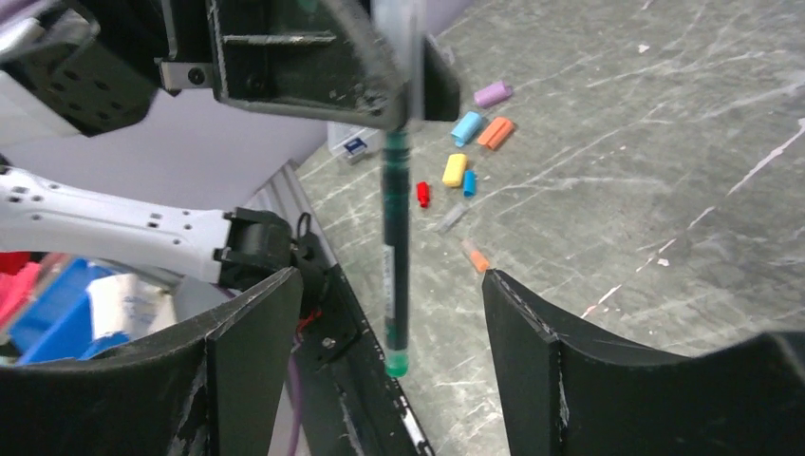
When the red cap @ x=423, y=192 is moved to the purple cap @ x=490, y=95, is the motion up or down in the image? up
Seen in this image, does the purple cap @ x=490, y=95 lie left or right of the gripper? right
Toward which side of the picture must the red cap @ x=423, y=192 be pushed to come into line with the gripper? left
